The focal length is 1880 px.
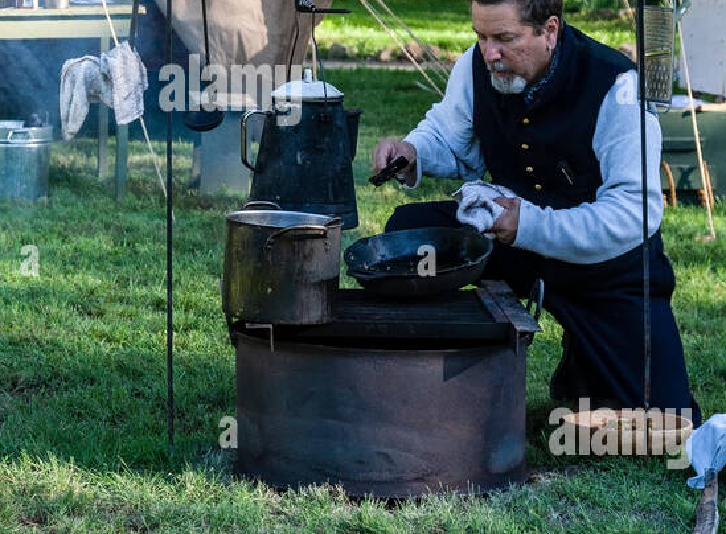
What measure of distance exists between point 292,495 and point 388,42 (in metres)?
8.79

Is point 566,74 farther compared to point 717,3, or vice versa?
point 717,3

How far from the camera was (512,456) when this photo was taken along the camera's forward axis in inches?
176

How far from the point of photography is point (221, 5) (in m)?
8.17

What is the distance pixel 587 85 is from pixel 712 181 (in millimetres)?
3488

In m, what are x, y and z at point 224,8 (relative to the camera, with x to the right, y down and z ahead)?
(-0.61, -1.13, 8.17)

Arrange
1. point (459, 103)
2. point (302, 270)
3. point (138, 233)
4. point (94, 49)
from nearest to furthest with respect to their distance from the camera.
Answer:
1. point (302, 270)
2. point (459, 103)
3. point (138, 233)
4. point (94, 49)

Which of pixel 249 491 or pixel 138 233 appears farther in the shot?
pixel 138 233

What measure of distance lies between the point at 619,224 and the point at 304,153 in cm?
77

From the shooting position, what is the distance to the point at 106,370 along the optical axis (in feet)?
17.7

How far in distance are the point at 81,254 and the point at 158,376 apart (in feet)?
5.27

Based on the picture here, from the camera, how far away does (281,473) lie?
4.37 meters

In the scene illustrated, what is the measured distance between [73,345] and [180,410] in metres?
0.72

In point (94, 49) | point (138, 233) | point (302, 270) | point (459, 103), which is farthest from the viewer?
point (94, 49)

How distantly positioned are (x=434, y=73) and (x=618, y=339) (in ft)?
21.1

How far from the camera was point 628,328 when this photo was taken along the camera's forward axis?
4839 mm

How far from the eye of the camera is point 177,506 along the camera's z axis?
168 inches

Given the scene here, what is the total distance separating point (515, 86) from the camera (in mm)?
4699

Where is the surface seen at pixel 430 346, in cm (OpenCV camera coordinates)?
(15, 18, 431)

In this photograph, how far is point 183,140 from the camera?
9190 millimetres

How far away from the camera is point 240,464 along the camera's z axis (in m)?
4.49

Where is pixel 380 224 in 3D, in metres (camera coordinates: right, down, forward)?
(0.07, -0.17, 7.46)
